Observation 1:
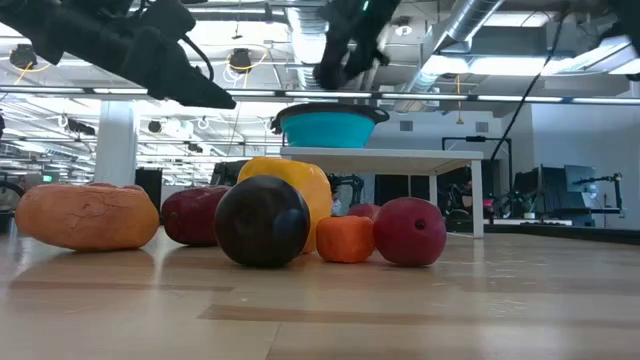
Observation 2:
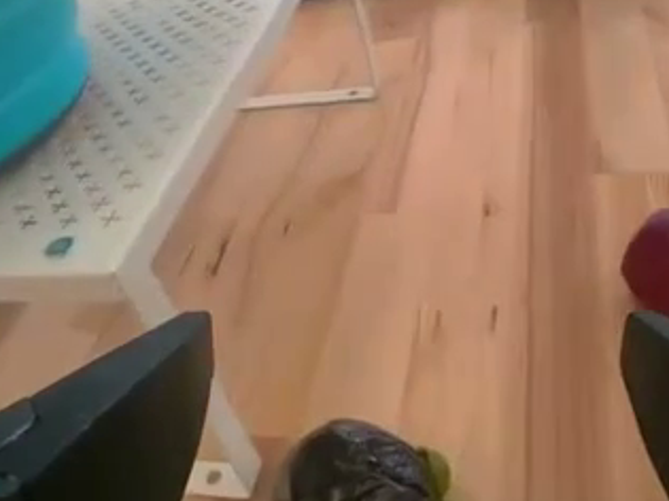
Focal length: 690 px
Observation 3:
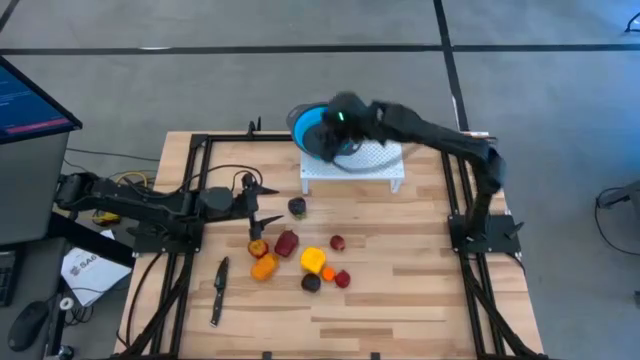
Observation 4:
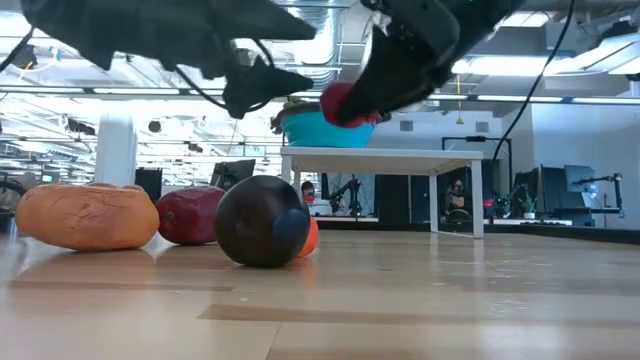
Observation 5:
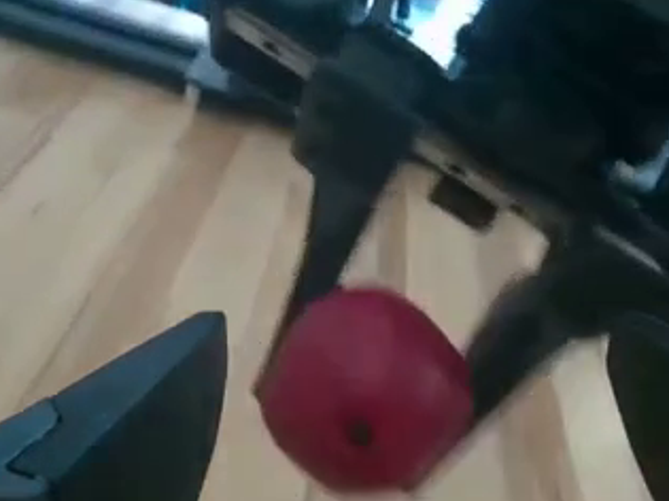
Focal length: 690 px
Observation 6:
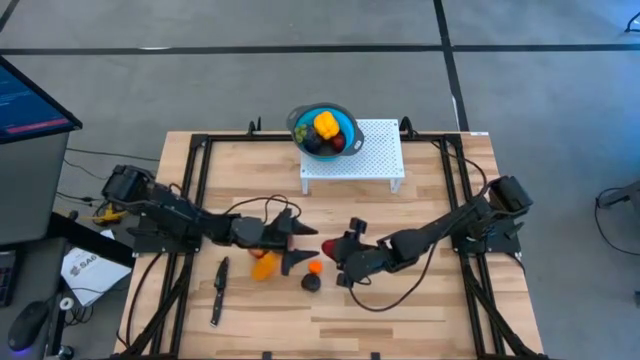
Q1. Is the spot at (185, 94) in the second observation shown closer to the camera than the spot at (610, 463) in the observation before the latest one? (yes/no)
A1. Yes

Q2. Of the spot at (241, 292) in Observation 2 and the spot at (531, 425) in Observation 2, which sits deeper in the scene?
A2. The spot at (241, 292) in Observation 2

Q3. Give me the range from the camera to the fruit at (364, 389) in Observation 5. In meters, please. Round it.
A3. 0.14 m

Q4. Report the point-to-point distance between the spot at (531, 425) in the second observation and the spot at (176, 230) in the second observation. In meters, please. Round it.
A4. 0.26 m

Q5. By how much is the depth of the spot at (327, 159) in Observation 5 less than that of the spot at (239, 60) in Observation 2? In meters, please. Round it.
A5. 0.12 m

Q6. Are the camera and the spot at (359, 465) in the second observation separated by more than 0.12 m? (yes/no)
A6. Yes

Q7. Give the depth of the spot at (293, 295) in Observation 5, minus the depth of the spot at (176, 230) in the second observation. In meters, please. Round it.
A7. -0.27 m

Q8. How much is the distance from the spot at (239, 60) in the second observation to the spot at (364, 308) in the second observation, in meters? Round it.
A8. 0.14 m

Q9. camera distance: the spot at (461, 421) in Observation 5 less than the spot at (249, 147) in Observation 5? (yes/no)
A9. Yes

